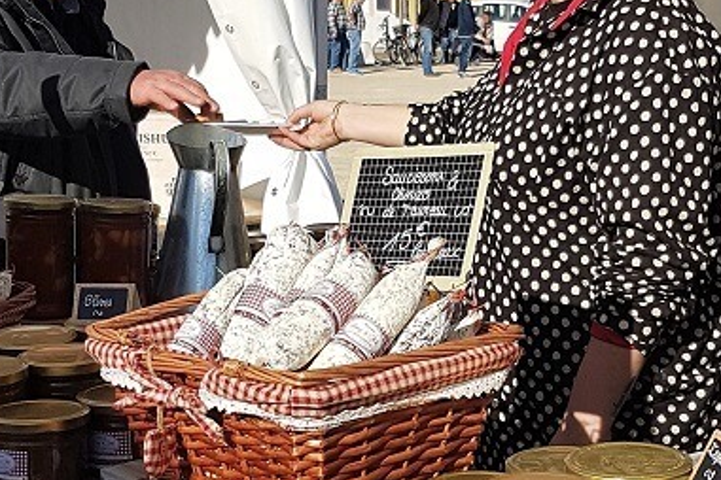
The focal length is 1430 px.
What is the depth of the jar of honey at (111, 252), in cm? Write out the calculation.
Opposite edges: (142, 200), (142, 305)
Real size ≈ 20.2 cm
Size in the image = 305 − 200 = 105 px
Distance = focal length × real size / size in the image = 1430 × 20.2 / 105 = 275.1 cm
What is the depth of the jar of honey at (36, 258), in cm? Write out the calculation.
Opposite edges: (40, 195), (40, 321)
Real size ≈ 24.0 cm
Size in the image = 321 − 195 = 126 px
Distance = focal length × real size / size in the image = 1430 × 24.0 / 126 = 272.4 cm
